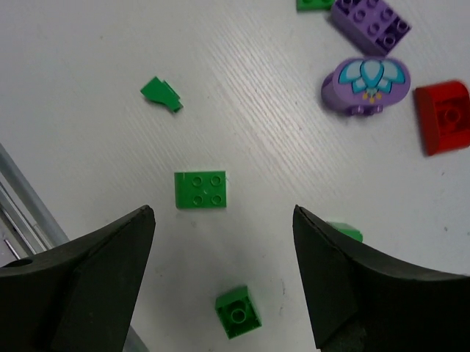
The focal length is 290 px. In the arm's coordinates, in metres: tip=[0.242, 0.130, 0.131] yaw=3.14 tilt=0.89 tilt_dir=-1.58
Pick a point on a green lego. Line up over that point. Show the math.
Green lego: pixel (236, 309)
Going straight down, the gripper lands at: (226, 199)
Offset right in the picture ≈ 0.009 m
Offset up in the picture ≈ -0.096 m
Picture right, in the arm's axes = (cos(yaw), sin(yaw)) = (cos(3.14), sin(3.14)) = (-1.000, 0.002)
Picture up, in the arm's axes = (-sin(yaw), cos(yaw)) = (-0.002, -1.000)
Move = offset right * picture right + offset up * picture up = 0.009 * (-1.000, 0.002) + (-0.096) * (-0.002, -1.000) = (-0.009, 0.096) m
Target = tip + move = (0.242, 0.130) + (-0.009, 0.096) = (0.233, 0.226) m
Distance to move = sqrt((-0.009)^2 + 0.096^2) = 0.096 m
Lined up before moving (within 0.02 m)? 0.096 >= 0.02, so no
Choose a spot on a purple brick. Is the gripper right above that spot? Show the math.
Purple brick: pixel (369, 22)
Going straight down, the gripper lands at: (226, 199)
Offset right in the picture ≈ 0.119 m
Offset up in the picture ≈ 0.150 m
Picture right, in the arm's axes = (cos(yaw), sin(yaw)) = (cos(3.14), sin(3.14)) = (-1.000, 0.002)
Picture up, in the arm's axes = (-sin(yaw), cos(yaw)) = (-0.002, -1.000)
Move = offset right * picture right + offset up * picture up = 0.119 * (-1.000, 0.002) + 0.150 * (-0.002, -1.000) = (-0.119, -0.150) m
Target = tip + move = (0.242, 0.130) + (-0.119, -0.150) = (0.123, -0.020) m
Distance to move = sqrt((-0.119)^2 + (-0.150)^2) = 0.191 m
Lined up (within 0.02 m)? 0.191 >= 0.02, so no
